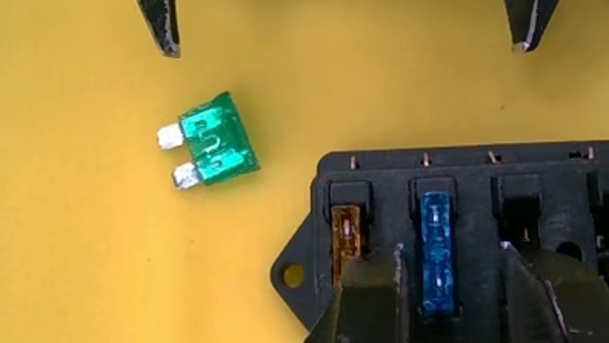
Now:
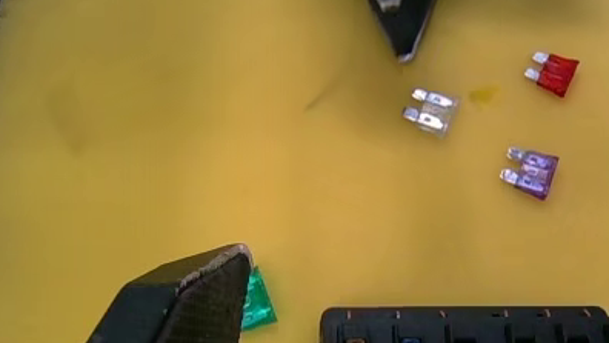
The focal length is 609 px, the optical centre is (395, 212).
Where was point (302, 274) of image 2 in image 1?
[290, 109]
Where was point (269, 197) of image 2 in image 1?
[242, 2]
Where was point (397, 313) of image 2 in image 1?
[425, 157]
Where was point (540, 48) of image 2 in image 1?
out of view
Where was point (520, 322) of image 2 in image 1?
out of view
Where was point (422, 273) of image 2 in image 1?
[464, 102]
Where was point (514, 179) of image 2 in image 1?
out of view
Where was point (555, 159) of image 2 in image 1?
out of view
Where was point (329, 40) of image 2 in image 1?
out of view
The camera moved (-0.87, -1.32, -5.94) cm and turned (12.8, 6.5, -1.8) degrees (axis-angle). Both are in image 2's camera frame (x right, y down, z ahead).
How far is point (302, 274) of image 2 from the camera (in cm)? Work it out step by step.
Match in image 1: (290, 109)
Lens distortion: small
With the camera's turn undone = (290, 109) rotated by (-12.8, -6.5, 1.8) degrees = (220, 241)
Disparity in x = 220 - 302 = -82 px
Pixels from centre = 220 - 395 = -175 px
Depth = (focal length * move right - pixels from centre * move ahead) / disparity = (609 * (-0.87) - (-175) * (-5.94)) / (-82) = (-529.83 - 1039.5) / (-82) = -1569.33 / (-82) = 19.1 cm
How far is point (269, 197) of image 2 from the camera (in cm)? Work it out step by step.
Match in image 1: (242, 2)
Lens distortion: small
With the camera's turn undone = (242, 2) rotated by (-12.8, -6.5, 1.8) degrees = (180, 136)
Disparity in x = 180 - 269 = -89 px
Pixels from centre = 180 - 395 = -215 px
Depth = (focal length * move right - pixels from centre * move ahead) / disparity = (609 * (-0.87) - (-215) * (-5.94)) / (-89) = (-529.83 - 1277.1) / (-89) = -1806.93 / (-89) = 20.3 cm
